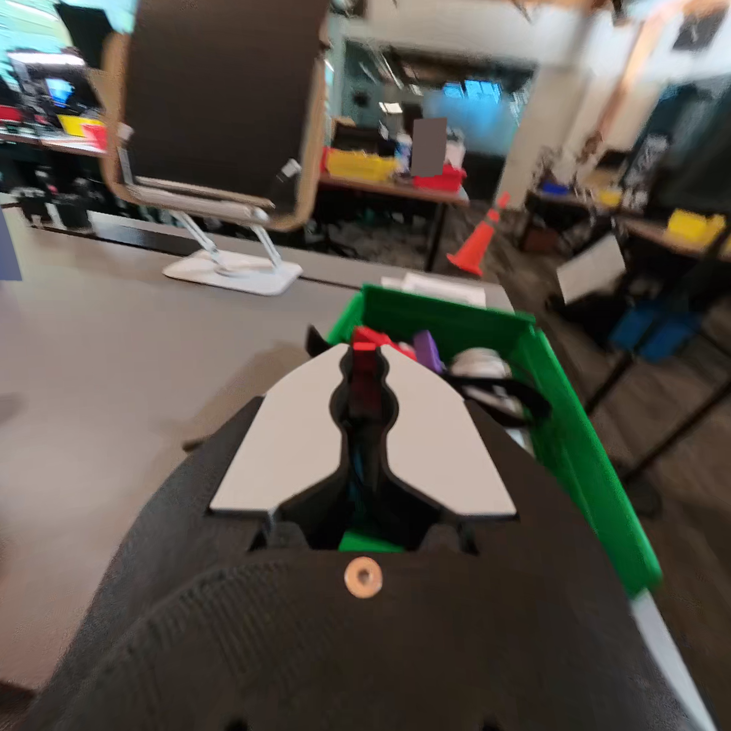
Prompt: How do the small red block at (364, 369) and the table at (118, 356) compare, which is closer to the camera?
Response: small red block

Prompt: Which has the lower depth value, the green bin at (569, 431) or the point at (58, 101)?
Response: green bin at (569, 431)

Prompt: i need the depth for the point at (707, 33)
(in cm) Number only.
Response: 431.2

Prompt: Length of the straight line joining the small red block at (364, 369) and the table at (118, 356) in cm? Number only.
Response: 33.1

